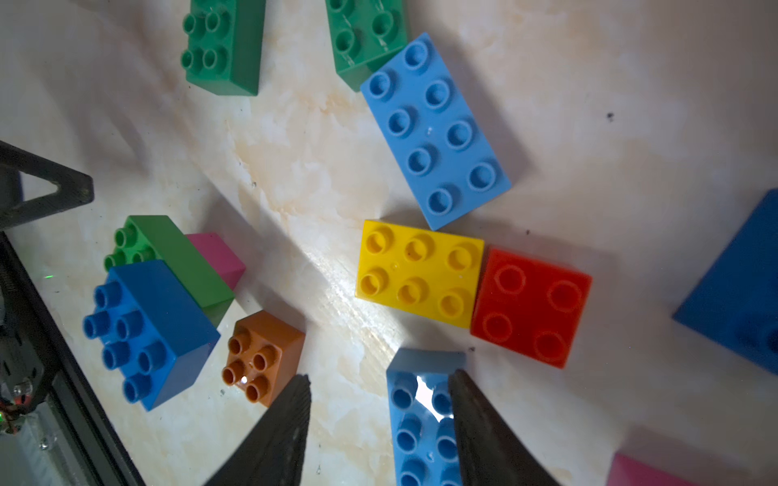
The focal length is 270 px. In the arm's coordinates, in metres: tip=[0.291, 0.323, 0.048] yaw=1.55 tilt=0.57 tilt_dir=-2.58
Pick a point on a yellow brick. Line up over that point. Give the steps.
Yellow brick: pixel (419, 273)
Spot straight below the gripper: (398, 365)
Error right in the image ~ 0.009 m
Error up in the image ~ 0.037 m
Image right, in the arm's axes = (cos(yaw), sin(yaw)) = (cos(1.55), sin(1.55)) = (0.021, 1.000)
Image up, in the arm's axes = (-sin(yaw), cos(yaw)) = (-1.000, 0.021)
Move = error right * image right + error up * image up = 0.009 * (0.021, 1.000) + 0.037 * (-1.000, 0.021) = (-0.037, 0.010) m
Goal = tip + move = (0.291, 0.323) + (-0.037, 0.010) = (0.254, 0.333) m
Length of the move = sqrt((-0.037)**2 + 0.010**2) = 0.038 m
Lined up before moving (within 0.02 m)? 0.038 >= 0.02, so no
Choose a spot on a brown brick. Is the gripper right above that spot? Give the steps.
Brown brick: pixel (263, 355)
Spot straight below the gripper: (398, 365)
Error right in the image ~ -0.067 m
Error up in the image ~ -0.003 m
Image right, in the arm's axes = (cos(yaw), sin(yaw)) = (cos(1.55), sin(1.55)) = (0.021, 1.000)
Image up, in the arm's axes = (-sin(yaw), cos(yaw)) = (-1.000, 0.021)
Move = error right * image right + error up * image up = -0.067 * (0.021, 1.000) + (-0.003) * (-1.000, 0.021) = (0.002, -0.067) m
Goal = tip + move = (0.291, 0.323) + (0.002, -0.067) = (0.293, 0.256) m
Length of the move = sqrt(0.002**2 + (-0.067)**2) = 0.067 m
Lined up (within 0.02 m)? 0.067 >= 0.02, so no
